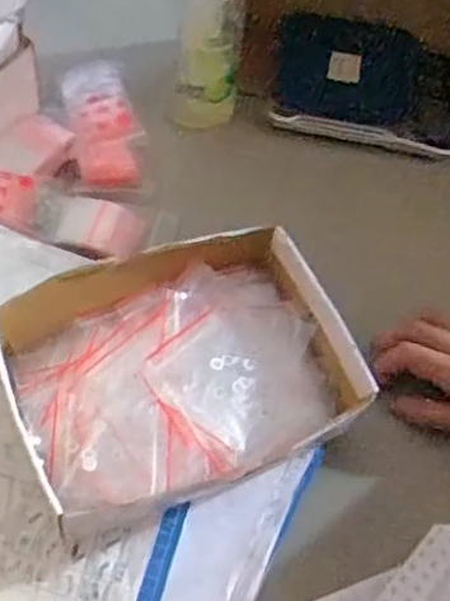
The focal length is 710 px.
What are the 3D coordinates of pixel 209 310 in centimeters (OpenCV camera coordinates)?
(-1.3, 0.9, 54.4)

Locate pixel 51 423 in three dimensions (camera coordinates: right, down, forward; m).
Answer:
(-0.124, 0.088, 0.493)

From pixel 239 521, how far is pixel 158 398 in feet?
0.347

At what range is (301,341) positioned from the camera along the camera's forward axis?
0.548 meters

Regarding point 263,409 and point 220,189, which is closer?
point 263,409

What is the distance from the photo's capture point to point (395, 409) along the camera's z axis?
0.565 metres

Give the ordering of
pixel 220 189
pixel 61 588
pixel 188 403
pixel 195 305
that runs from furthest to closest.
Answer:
pixel 220 189 > pixel 195 305 > pixel 188 403 > pixel 61 588

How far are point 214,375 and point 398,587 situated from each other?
19.4 cm

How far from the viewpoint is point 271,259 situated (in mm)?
573

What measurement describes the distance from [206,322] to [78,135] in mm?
264

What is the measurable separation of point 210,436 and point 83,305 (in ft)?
0.451

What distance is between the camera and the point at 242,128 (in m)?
0.717

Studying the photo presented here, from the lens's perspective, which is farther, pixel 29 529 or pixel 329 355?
pixel 329 355

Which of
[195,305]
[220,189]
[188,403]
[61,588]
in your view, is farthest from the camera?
[220,189]

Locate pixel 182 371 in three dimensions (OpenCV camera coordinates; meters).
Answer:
(-0.031, 0.052, 0.512)

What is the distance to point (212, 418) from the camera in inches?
19.71

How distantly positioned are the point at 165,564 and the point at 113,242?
0.285 m

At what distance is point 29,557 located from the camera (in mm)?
459

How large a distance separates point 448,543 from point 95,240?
0.373m

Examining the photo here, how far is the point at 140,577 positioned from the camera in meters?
0.464

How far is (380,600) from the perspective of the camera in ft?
1.555

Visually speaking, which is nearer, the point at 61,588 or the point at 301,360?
the point at 61,588

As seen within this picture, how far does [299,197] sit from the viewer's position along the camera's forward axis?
28.15 inches
